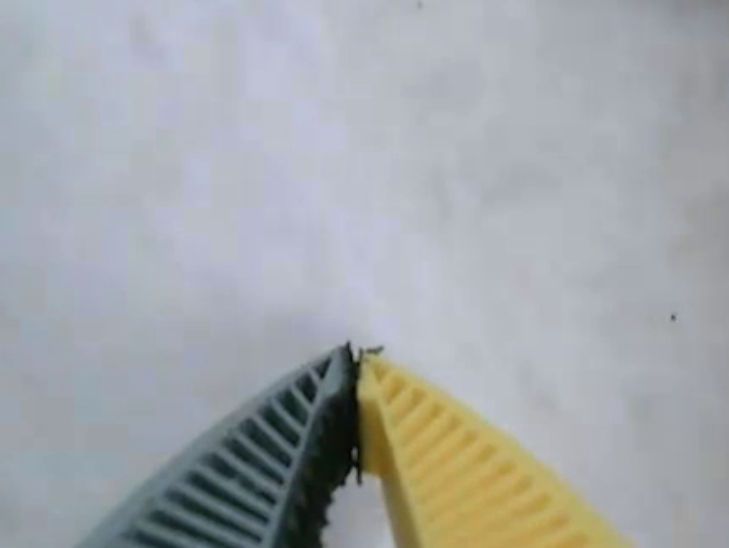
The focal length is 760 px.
depth of the surface at <238, 331>
(Unit: centimetres) Tell me briefly.
15.4 cm from the camera.
Not the pixel distance, the real one: how far is the surface at <361, 438> from the surface at <261, 287> (centimetres)? Tell me briefly.
4.4 cm or so.
What's the depth to the surface at <458, 370> (centimetres)? Tell me briefly.
About 14.9 cm.
How far away from the viewer does the surface at <243, 226> sit (centimetres)? Tell me briefly.
Its depth is about 15.6 cm.
Estimate the distance between the camera and the surface at <261, 287>. (Unit: centimetres) Tell me briefly.
Estimated at 15.4 cm.
